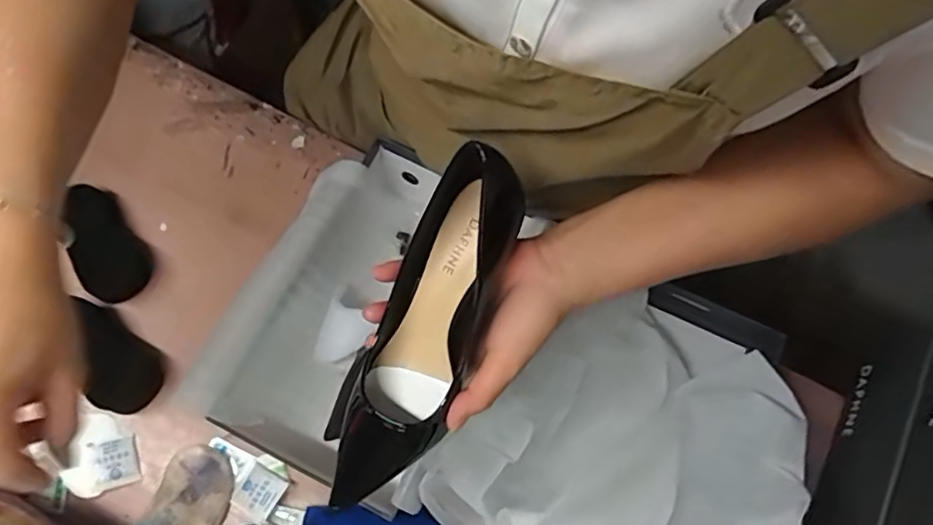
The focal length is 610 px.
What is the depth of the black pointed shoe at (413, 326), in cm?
39.3
